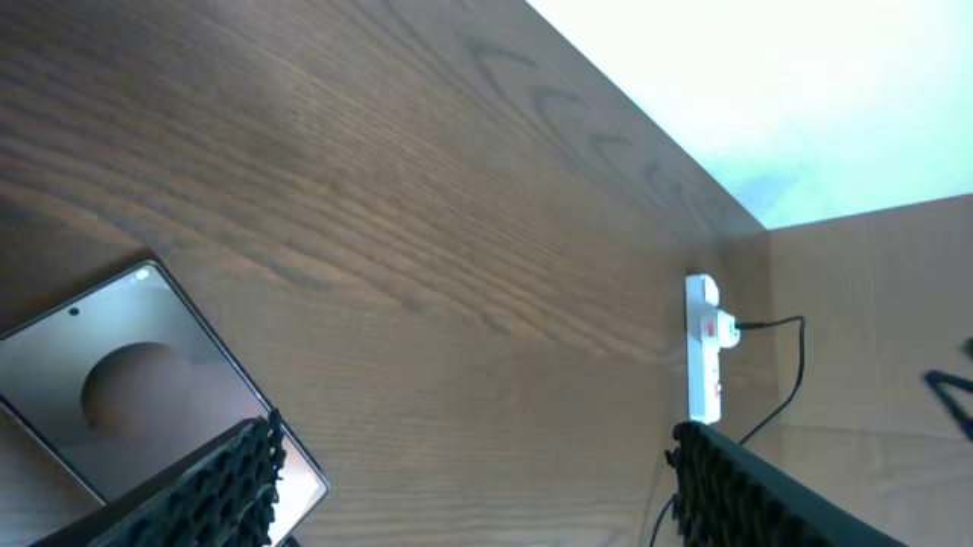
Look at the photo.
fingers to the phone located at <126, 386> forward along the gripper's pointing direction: 11.0 centimeters
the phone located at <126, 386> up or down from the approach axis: Down
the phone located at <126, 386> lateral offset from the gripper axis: Left by 16.8 centimeters
